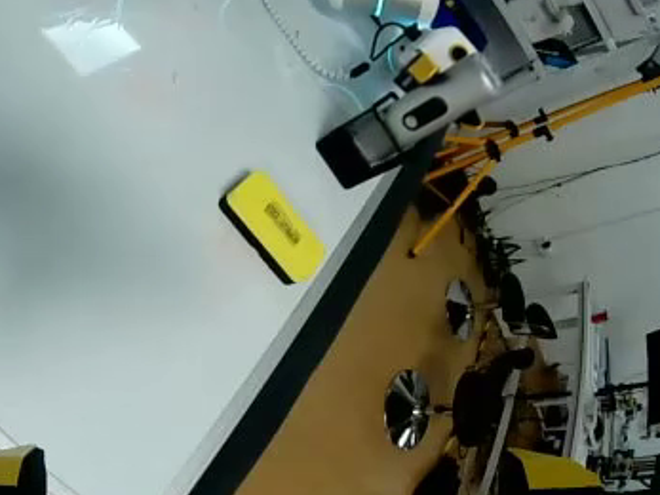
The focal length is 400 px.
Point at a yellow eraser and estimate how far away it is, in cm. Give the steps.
Location: (255, 206)
Endpoints: (238, 185), (312, 272)
Size in the image = sqrt((312 - 238)**2 + (272 - 185)**2) = 114 px
Physical size ~ 10.9 cm
Distance from the camera = focal length * physical size / size in the image = 400 * 10.9 / 114 = 38.2 cm
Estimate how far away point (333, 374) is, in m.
1.492
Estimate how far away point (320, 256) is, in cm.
39.7
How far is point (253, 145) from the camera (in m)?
0.407
